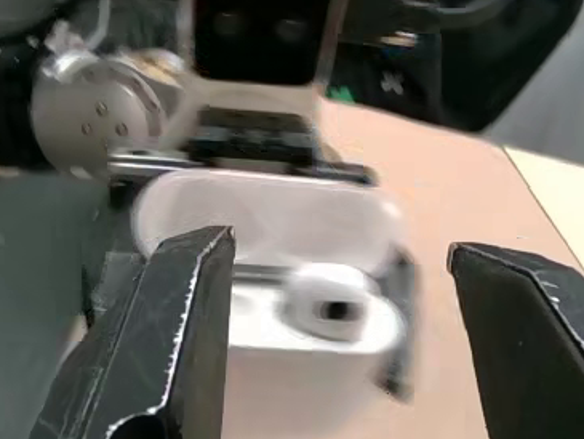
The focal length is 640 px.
What is the distance between the camera and the earbud? In metres, please. A rough figure will do.
Answer: around 0.12 m
Does the width of the earbud exceed 0.037 m? True or false?
Answer: false
What depth does the camera see the lid at (x=292, y=221) at? In metres, please. A rough figure will do.
Answer: around 0.13 m
